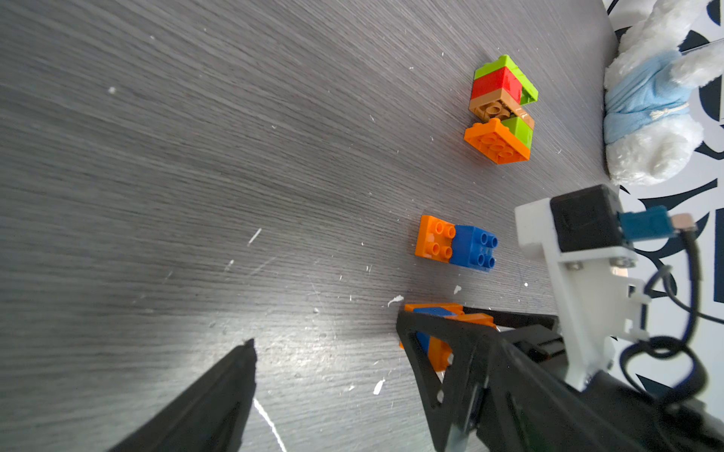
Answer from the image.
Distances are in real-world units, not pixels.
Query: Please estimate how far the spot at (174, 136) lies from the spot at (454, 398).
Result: 7.0 inches.
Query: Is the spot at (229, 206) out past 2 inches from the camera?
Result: Yes.
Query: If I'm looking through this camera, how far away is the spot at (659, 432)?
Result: 3.9 inches.
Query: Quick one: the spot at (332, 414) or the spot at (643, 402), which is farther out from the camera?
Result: The spot at (332, 414).
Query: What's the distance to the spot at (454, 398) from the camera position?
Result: 5.0 inches.
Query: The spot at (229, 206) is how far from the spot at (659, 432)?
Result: 8.1 inches.
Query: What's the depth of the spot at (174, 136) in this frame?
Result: 4.6 inches.
